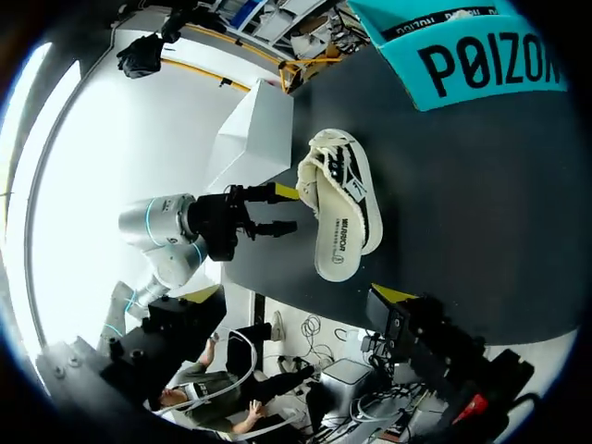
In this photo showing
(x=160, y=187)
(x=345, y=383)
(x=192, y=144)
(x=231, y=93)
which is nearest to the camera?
(x=345, y=383)

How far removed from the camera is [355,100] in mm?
373

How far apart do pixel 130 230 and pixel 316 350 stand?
1.395 metres

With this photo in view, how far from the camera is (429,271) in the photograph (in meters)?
0.225

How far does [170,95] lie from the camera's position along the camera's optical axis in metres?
1.195

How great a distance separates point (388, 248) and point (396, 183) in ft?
0.346

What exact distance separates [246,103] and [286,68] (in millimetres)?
1618

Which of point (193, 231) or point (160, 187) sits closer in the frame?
point (193, 231)

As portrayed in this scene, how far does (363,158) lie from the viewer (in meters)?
0.318

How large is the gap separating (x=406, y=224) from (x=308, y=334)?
1352mm

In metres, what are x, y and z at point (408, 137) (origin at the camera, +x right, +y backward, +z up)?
(0.188, -0.273, 0.143)

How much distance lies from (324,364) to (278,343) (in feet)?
1.762

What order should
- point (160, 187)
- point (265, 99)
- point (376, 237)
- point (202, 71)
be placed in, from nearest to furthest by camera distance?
point (376, 237)
point (265, 99)
point (202, 71)
point (160, 187)

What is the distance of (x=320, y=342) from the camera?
1.207 metres

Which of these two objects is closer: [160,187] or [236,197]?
[236,197]

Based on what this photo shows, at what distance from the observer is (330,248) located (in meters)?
0.274

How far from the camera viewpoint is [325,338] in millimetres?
1186

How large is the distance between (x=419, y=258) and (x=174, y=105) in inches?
75.98

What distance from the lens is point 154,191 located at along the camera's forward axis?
1.218 metres

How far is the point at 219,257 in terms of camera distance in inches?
11.31

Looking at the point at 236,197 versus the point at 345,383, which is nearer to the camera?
the point at 236,197

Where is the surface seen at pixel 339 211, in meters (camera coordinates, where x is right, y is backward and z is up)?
(0.062, -0.288, 0.014)

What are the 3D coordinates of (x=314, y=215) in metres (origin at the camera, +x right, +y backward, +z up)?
(0.034, -0.422, 0.011)
